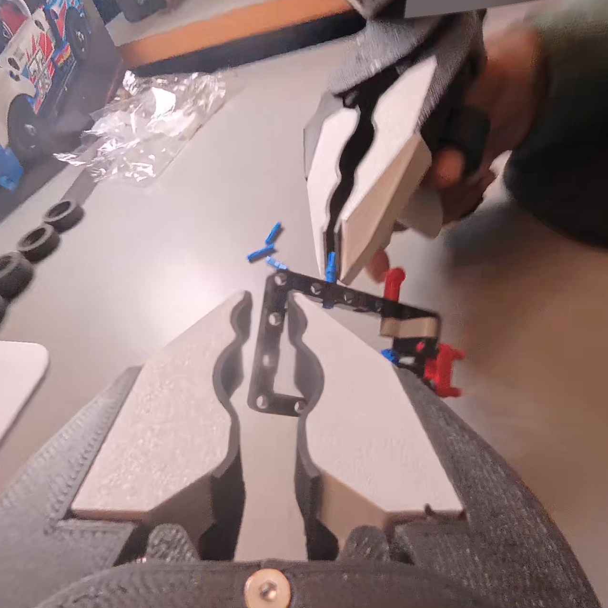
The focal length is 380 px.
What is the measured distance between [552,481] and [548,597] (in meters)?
0.144

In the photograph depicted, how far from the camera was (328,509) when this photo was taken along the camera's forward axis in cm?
6.9

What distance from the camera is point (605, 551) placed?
0.504ft

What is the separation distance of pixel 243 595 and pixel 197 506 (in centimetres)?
2.1

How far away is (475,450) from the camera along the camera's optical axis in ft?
0.249

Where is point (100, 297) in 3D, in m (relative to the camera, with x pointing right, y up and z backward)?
(-0.178, 0.004, -0.319)

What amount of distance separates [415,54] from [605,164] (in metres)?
0.162

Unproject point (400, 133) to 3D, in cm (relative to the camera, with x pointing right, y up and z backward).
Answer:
(3.8, 6.9, -16.9)

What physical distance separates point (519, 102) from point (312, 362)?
0.229 m

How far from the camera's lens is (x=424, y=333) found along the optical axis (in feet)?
0.542

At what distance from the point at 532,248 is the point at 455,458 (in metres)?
0.228

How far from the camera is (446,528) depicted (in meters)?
0.062

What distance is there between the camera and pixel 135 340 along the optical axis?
277mm

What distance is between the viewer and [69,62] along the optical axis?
50.7 centimetres

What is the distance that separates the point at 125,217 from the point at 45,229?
88 millimetres

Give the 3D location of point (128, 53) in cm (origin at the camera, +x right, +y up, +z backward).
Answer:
(-28.1, 39.1, -61.4)

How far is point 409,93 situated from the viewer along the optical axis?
17.9cm

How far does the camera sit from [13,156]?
459mm
